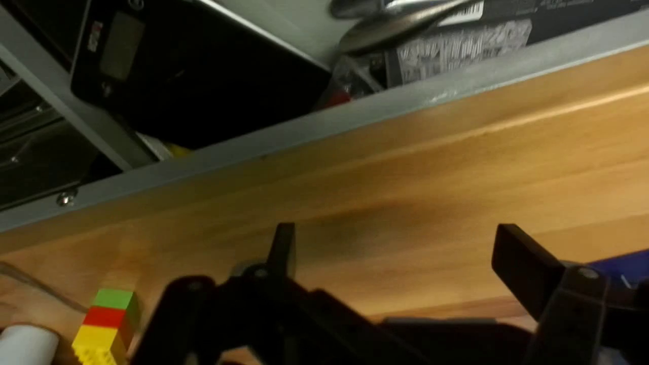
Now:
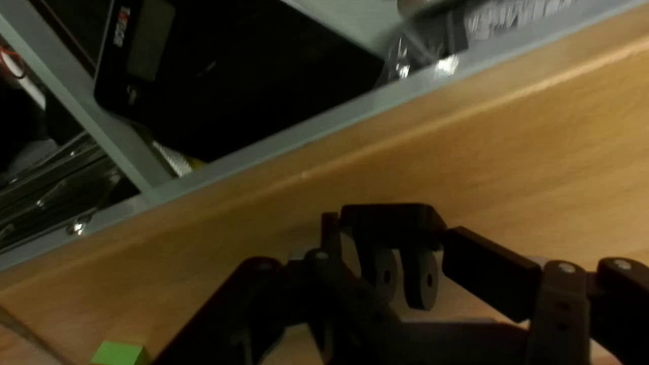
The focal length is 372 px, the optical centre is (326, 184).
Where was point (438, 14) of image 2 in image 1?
[375, 50]
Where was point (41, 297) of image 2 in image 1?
[46, 261]
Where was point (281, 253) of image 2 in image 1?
[241, 239]
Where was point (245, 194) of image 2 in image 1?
[213, 201]
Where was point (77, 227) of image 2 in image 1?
[66, 200]
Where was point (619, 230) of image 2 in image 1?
[479, 234]
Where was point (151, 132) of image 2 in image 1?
[127, 121]
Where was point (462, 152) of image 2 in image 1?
[372, 185]
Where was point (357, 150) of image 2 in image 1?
[297, 179]
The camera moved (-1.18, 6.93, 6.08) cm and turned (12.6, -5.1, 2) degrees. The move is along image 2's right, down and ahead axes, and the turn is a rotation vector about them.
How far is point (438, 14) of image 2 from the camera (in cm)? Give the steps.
In image 1: (375, 50)
Lens distortion: small
Corrected for the turn = (375, 50) rotated by (-12.6, 5.1, -2) degrees = (403, 134)
Shift in y = 134 - 14 = 120 px
Pixels from centre = 134 - 184 = -50 px
Depth = (focal length · move down - pixels from centre · move ahead) / shift = (372 · 6.93 - (-50) · 6.08) / 120 = (2577.96 - (-304)) / 120 = 2881.96 / 120 = 24.0 cm
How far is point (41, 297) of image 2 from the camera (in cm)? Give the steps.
In image 1: (46, 261)
Lens distortion: small
Corrected for the turn = (46, 261) rotated by (-12.6, 5.1, -2) degrees = (81, 354)
Shift in y = 354 - 297 = 57 px
Pixels from centre = 354 - 184 = 170 px
Depth = (focal length · move down - pixels from centre · move ahead) / shift = (372 · 6.93 - 170 · 6.08) / 57 = (2577.96 - 1033.6) / 57 = 1544.36 / 57 = 27.1 cm
